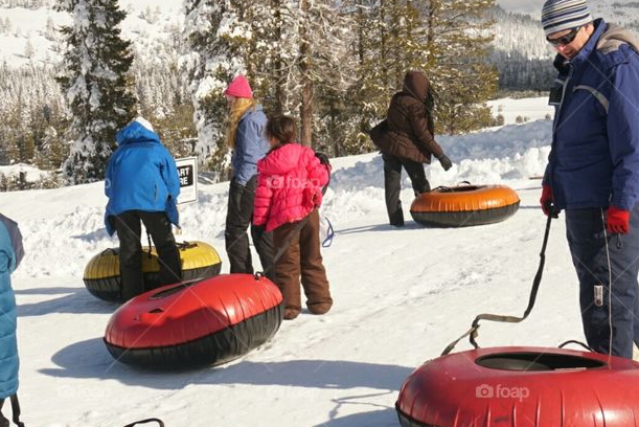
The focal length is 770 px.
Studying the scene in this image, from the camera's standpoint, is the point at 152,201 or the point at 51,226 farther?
the point at 51,226

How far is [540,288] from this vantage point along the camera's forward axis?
23.4ft

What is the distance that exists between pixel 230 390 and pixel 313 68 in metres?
21.1

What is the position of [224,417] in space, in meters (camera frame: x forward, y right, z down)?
(4.79, -0.59, 1.26)

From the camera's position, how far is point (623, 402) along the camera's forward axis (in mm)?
3460

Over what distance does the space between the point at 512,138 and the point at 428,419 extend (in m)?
15.6

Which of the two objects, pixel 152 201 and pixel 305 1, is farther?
pixel 305 1

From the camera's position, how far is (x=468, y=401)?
11.7ft

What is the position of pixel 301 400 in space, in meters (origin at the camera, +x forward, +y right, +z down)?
(4.95, -0.12, 1.19)

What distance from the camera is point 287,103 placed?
25477 mm

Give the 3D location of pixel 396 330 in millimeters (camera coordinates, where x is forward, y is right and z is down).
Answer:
(6238, 613, 930)

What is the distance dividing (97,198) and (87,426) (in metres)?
15.9

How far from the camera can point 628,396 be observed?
3483mm

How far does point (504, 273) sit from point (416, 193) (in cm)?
359

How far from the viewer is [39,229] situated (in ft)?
48.4

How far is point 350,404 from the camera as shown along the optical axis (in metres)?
4.81

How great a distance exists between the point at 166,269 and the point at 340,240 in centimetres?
353

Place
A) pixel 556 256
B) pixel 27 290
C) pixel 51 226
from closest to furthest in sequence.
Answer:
pixel 556 256, pixel 27 290, pixel 51 226

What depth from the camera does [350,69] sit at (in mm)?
28083

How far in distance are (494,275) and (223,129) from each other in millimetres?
19177

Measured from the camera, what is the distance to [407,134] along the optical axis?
33.6 ft

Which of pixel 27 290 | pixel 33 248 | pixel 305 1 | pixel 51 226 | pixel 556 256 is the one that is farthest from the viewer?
pixel 305 1

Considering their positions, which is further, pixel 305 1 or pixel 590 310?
pixel 305 1
